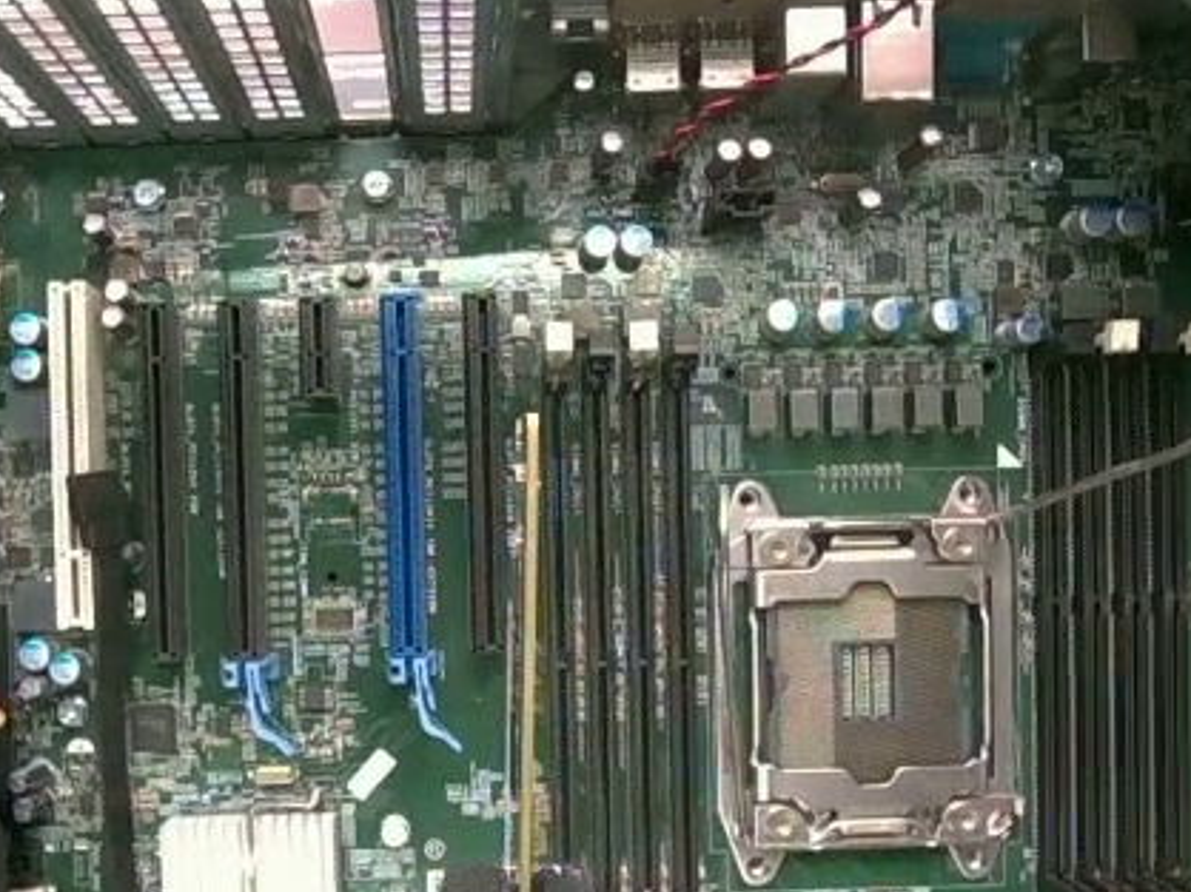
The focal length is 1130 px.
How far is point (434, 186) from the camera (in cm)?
28.7
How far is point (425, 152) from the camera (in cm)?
28.7
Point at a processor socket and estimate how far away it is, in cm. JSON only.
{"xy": [861, 631], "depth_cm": 28.4}
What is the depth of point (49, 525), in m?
0.29
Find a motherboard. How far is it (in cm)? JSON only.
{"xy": [876, 725], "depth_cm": 28.4}
